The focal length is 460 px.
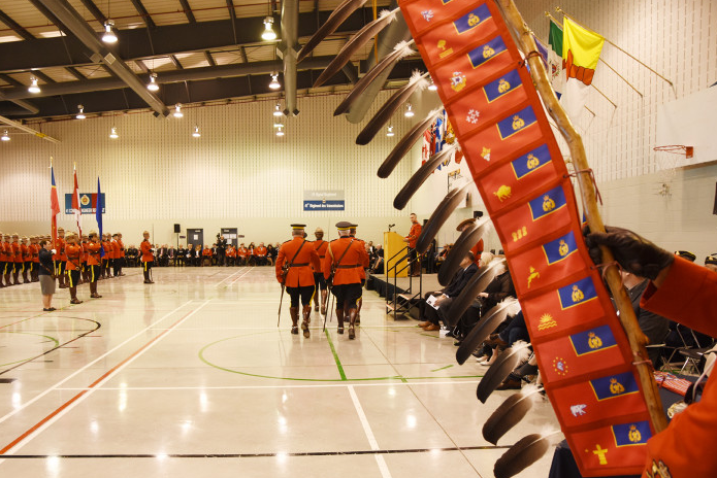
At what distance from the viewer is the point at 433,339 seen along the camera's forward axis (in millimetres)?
7828

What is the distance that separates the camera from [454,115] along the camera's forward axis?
1281 millimetres

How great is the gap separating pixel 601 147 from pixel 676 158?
2.17 m

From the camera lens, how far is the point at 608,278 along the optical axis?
1110 mm

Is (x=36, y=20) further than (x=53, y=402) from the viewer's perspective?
Yes

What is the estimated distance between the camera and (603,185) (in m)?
9.40

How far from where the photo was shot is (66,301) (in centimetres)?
1239

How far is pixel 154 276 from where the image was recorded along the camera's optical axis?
20113mm

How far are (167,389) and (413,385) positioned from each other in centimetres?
276

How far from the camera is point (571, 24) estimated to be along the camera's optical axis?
7868 mm

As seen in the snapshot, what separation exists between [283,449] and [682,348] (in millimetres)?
4194

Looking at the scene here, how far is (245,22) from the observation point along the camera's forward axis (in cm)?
1472

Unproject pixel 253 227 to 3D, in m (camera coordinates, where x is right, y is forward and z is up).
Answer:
(-6.09, 26.73, 0.68)

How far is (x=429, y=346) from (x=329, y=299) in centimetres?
552

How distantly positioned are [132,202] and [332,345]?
23.1 meters

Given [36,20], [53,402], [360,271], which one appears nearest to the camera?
[53,402]

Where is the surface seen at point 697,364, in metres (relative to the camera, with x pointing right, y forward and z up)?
(3.67, 4.97, -1.35)

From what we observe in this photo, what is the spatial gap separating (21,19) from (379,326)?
47.3 ft

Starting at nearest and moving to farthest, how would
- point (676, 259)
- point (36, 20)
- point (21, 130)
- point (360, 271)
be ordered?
point (676, 259), point (360, 271), point (36, 20), point (21, 130)

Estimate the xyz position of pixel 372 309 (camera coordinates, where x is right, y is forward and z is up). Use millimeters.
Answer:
(353, 11269, -1728)

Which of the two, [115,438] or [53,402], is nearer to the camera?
[115,438]

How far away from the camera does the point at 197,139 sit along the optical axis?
26.4m

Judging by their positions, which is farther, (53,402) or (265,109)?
(265,109)
